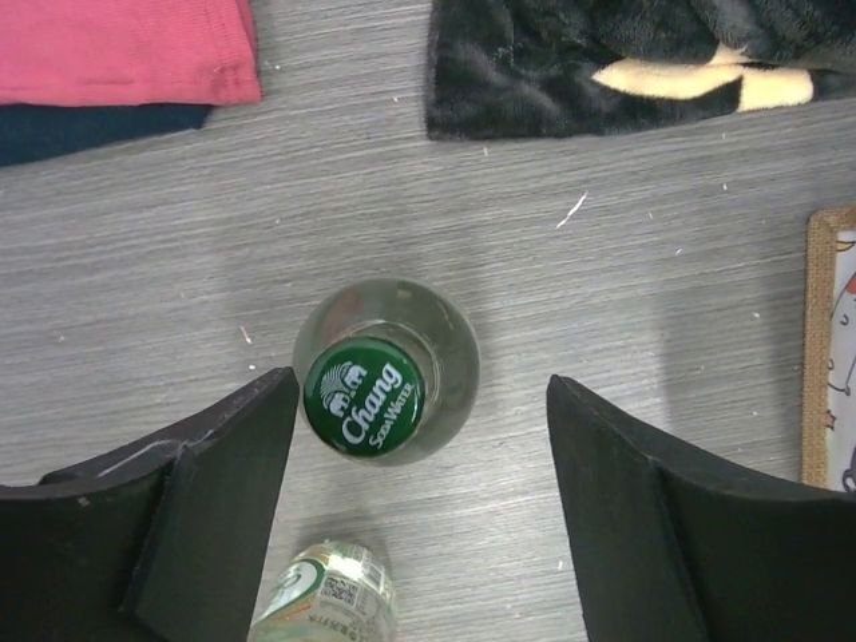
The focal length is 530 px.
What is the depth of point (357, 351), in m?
0.112
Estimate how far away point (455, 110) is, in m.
0.268
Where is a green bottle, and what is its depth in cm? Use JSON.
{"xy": [388, 361], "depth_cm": 11.2}
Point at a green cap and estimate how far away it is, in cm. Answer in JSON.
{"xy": [364, 387], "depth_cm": 11.2}
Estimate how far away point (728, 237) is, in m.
0.279
